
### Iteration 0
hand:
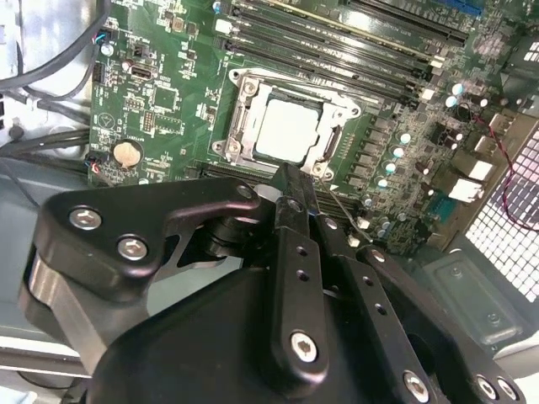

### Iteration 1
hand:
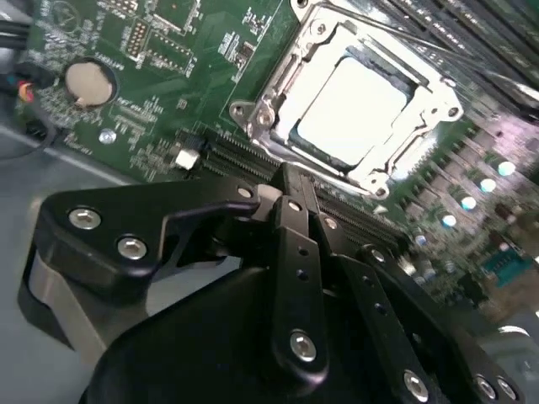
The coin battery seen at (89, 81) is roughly 2.3 centimeters across.
